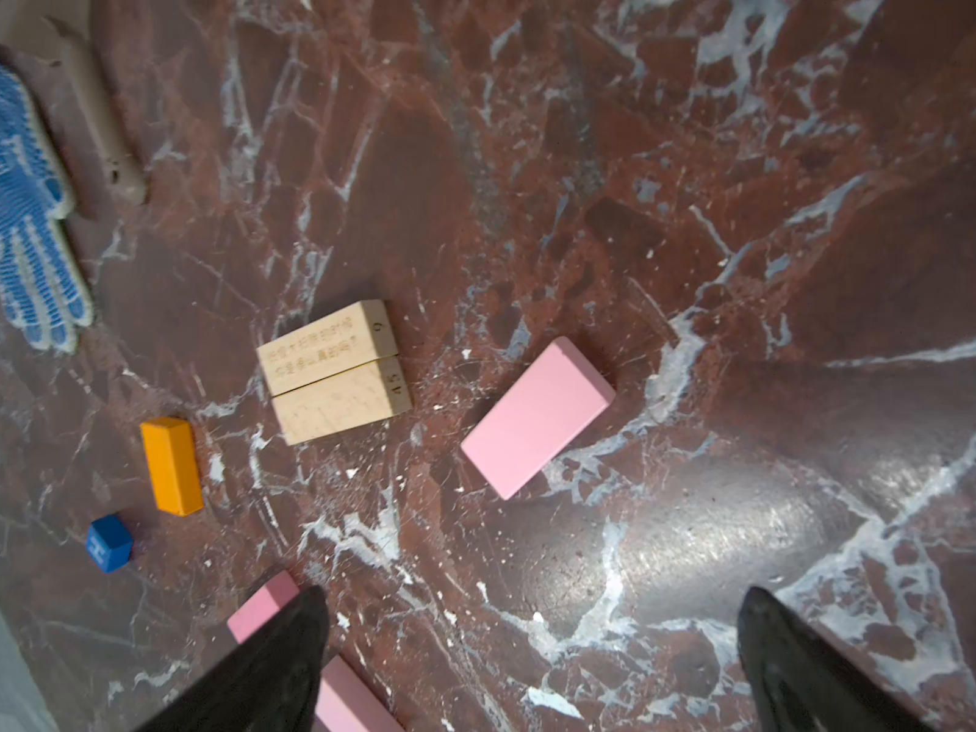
[request] After applying np.flipud to the image, which would appear lower, the tan block at (346, 339) or the pink oblong wooden block at (354, 697)?
A. the pink oblong wooden block
B. the tan block
[reply] B.
[request] For 'the gripper does not have the tan block at (346, 339) on its ___ side' to be accurate in the camera view, which word goes in the blank, left or right?
A. left
B. right
[reply] B.
